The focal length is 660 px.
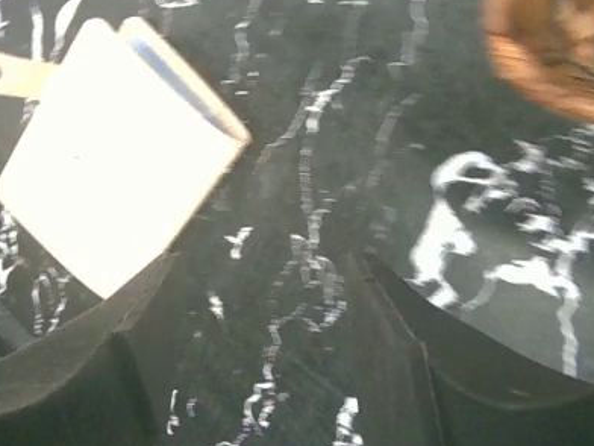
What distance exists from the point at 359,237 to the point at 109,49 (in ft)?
0.40

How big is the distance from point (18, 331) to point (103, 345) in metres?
0.30

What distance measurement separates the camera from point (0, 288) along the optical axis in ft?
1.19

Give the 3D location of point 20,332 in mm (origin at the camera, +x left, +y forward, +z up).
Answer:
(154, 362, -61)

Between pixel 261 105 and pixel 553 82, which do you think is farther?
pixel 261 105

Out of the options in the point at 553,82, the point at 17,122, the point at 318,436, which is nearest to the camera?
the point at 553,82

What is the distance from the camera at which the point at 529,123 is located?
205 mm

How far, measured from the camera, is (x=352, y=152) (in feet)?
0.78

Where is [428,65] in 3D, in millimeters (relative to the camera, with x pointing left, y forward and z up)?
(-43, 216, 52)

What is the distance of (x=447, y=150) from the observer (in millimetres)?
220

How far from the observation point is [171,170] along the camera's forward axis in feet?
0.86

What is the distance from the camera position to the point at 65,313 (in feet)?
1.11

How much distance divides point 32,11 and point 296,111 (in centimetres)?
15.0

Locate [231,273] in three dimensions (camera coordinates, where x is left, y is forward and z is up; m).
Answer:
(0.028, 0.278, -0.021)

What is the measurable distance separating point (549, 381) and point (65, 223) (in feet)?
0.84

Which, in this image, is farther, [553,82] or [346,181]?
[346,181]

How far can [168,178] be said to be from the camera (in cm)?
26.3

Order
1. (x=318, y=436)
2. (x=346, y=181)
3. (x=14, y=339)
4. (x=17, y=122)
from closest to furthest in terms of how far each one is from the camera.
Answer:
(x=346, y=181)
(x=318, y=436)
(x=17, y=122)
(x=14, y=339)

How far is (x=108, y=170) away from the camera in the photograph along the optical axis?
0.27m

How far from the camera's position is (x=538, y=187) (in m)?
0.21

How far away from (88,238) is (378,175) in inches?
5.31

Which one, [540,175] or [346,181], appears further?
[346,181]

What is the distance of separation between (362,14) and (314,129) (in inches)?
1.77
